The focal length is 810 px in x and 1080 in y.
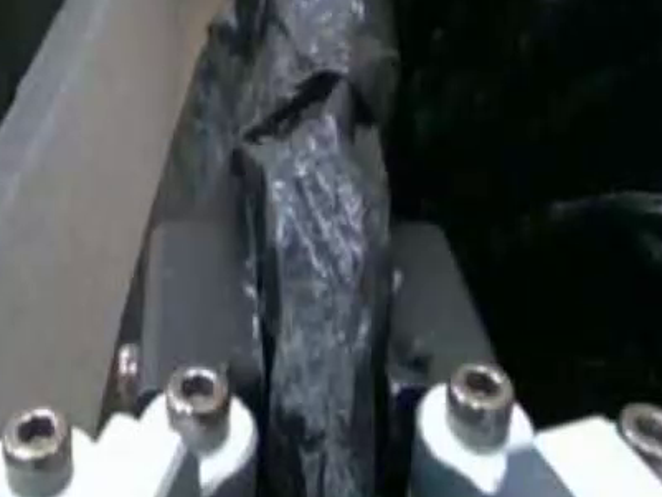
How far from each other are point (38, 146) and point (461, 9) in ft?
1.518

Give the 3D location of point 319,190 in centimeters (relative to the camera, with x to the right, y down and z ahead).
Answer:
(-0.2, -0.6, 10.8)

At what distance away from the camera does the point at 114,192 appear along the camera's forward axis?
668mm

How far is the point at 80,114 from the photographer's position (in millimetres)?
629

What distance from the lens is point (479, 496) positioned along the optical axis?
0.092m

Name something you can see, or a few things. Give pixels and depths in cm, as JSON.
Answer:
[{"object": "liner", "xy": [322, 276], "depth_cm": 10.4}]

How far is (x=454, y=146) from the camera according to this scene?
0.626 feet

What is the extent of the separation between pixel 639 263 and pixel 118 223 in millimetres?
525

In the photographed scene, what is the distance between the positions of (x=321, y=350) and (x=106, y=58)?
627mm

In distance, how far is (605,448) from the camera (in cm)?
8.7

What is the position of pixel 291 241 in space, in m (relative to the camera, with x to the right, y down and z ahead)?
(-0.005, -0.001, 0.105)

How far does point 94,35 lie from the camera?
0.668 meters

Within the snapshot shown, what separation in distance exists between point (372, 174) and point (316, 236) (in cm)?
1.2

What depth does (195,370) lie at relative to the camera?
0.094 meters

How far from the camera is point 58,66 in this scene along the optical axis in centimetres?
62.6
